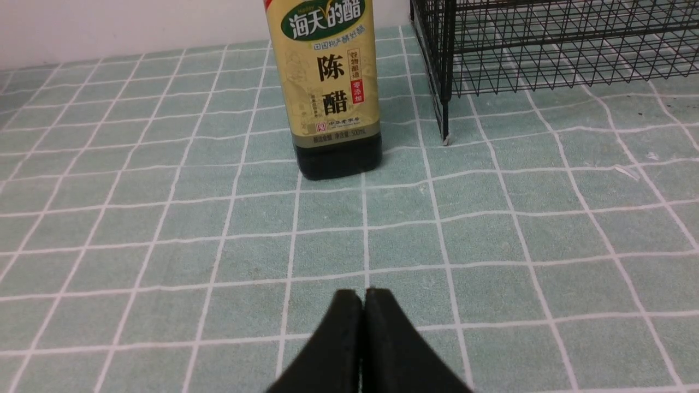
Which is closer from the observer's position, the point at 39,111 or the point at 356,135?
the point at 356,135

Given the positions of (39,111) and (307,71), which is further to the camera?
(39,111)

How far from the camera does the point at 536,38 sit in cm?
48.1

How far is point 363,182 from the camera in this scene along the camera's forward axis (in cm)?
36.0

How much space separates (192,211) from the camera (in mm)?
352

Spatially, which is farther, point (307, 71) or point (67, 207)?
point (67, 207)

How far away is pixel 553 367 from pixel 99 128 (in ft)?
1.358

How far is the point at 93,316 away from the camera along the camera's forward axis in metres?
0.291

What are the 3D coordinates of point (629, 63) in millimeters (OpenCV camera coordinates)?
(248, -125, 442)

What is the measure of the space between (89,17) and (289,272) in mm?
416

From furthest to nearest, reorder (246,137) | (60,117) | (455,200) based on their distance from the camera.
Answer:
(60,117)
(246,137)
(455,200)

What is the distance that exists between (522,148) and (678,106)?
0.439 feet

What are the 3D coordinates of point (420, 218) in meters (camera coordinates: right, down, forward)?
(0.046, 0.010, 0.328)

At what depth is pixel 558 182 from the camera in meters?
0.342

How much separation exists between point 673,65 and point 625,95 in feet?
0.211

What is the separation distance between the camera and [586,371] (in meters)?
0.242

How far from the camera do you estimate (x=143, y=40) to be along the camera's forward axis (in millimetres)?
554

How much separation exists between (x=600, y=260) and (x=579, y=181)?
70mm

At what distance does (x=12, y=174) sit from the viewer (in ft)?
1.328

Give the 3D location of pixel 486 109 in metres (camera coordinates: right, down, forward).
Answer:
(0.113, -0.078, 0.415)

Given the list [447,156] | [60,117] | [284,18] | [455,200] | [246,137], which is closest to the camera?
[284,18]

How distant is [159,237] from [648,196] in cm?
32.7

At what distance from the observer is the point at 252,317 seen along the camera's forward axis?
11.04 inches
